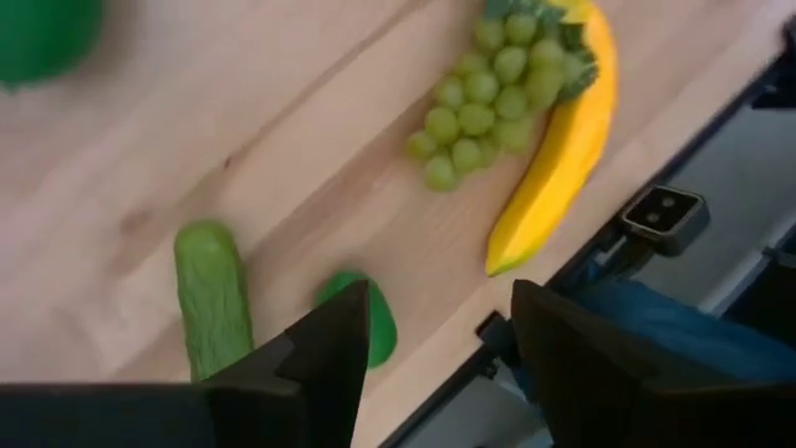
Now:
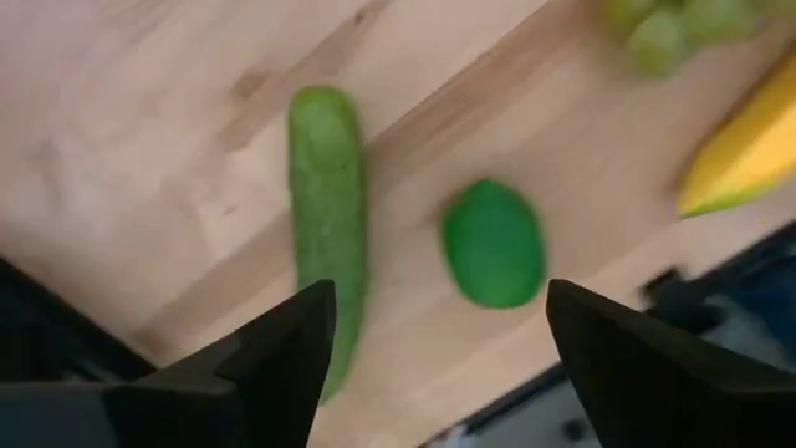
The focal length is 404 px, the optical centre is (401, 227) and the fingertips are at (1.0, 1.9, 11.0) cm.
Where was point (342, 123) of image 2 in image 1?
[222, 247]
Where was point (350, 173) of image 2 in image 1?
[232, 285]
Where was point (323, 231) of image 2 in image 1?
[213, 333]
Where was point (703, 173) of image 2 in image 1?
[495, 245]
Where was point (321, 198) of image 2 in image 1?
[209, 309]
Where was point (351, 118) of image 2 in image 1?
[229, 241]
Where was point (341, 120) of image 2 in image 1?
[220, 244]
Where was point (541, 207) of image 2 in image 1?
[389, 284]
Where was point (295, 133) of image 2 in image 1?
[182, 261]
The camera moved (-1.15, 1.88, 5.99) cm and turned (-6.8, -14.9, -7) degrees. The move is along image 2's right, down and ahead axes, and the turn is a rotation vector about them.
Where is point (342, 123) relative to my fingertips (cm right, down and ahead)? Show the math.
In image 1: (222, 247)
Lens distortion: small
With the camera's turn undone = (222, 247) rotated by (6.8, 14.9, 7) degrees = (338, 185)
Shift in y = 185 - 123 = 62 px
Pixels from centre = 185 - 227 = -42 px
Depth = (focal length * move down - pixels from centre * move ahead) / shift = (404 * 1.88 - (-42) * 5.99) / 62 = (759.52 - (-251.58)) / 62 = 1011.1 / 62 = 16.3 cm
Right of the camera = (x - centre x) * depth / focal length = (342 - 401) * 16.3 / 404 = -2.4 cm
Down from the camera = (y - centre y) * depth / focal length = (123 - 227) * 16.3 / 404 = -4.2 cm
From the fingertips = (right, down, depth) - fingertips = (-2.4, -4.2, 16.3) - (1.0, 1.9, 11.0) = (-3.4, -6.1, 5.3) cm
If I closed now, would that point be between the fingertips? no
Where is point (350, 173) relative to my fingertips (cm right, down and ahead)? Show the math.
In image 1: (232, 285)
Lens distortion: small
With the camera's turn undone = (232, 285) rotated by (6.8, 14.9, 7) degrees = (344, 221)
Shift in y = 221 - 173 = 48 px
Pixels from centre = 221 - 227 = -6 px
Depth = (focal length * move down - pixels from centre * move ahead) / shift = (404 * 1.88 - (-6) * 5.99) / 48 = (759.52 - (-35.94)) / 48 = 795.46 / 48 = 16.6 cm
Right of the camera = (x - centre x) * depth / focal length = (350 - 401) * 16.6 / 404 = -2.1 cm
Down from the camera = (y - centre y) * depth / focal length = (173 - 227) * 16.6 / 404 = -2.2 cm
From the fingertips = (right, down, depth) - fingertips = (-2.1, -2.2, 16.6) - (1.0, 1.9, 11.0) = (-3.1, -4.1, 5.6) cm
If I closed now, would that point be between the fingertips? no
